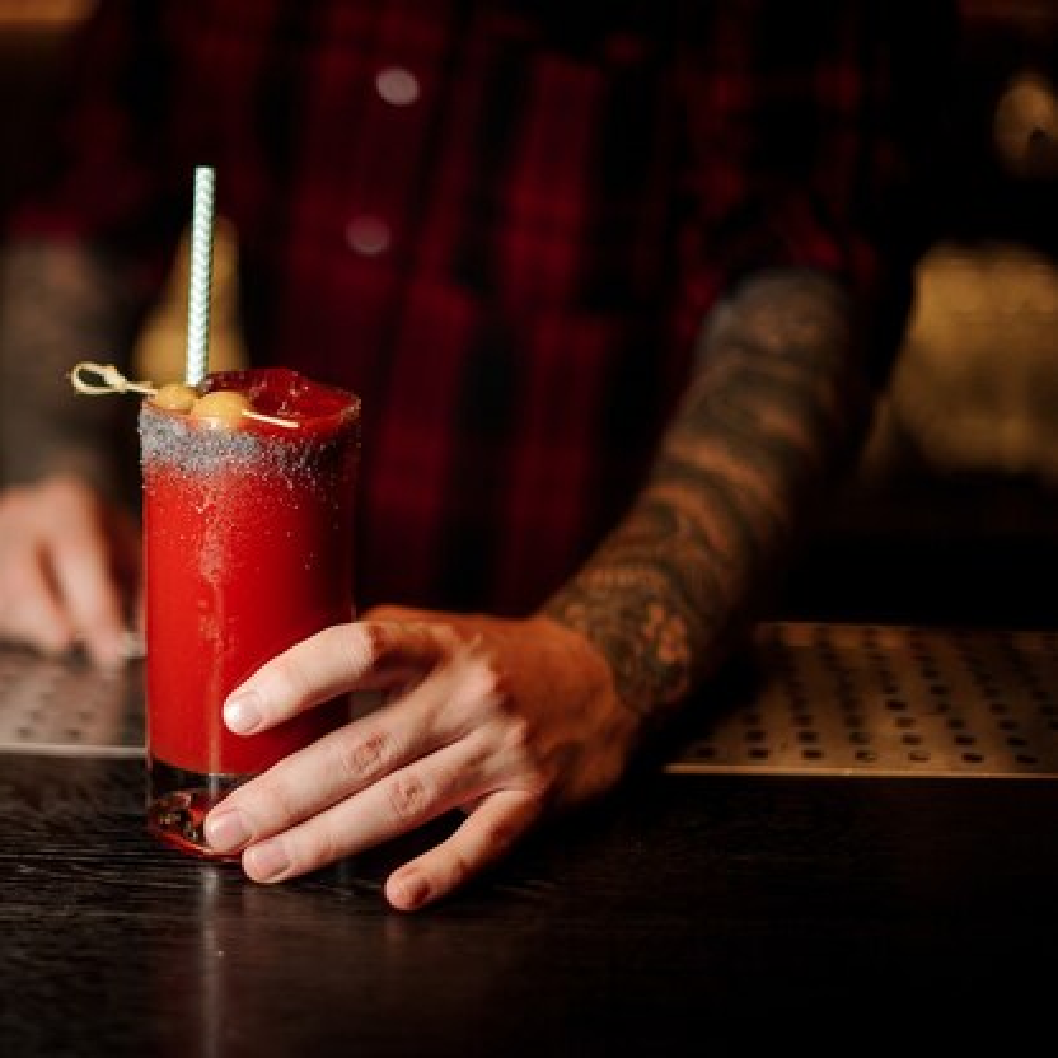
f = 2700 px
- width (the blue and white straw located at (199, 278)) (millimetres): 6
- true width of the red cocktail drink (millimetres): 65
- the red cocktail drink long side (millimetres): 153
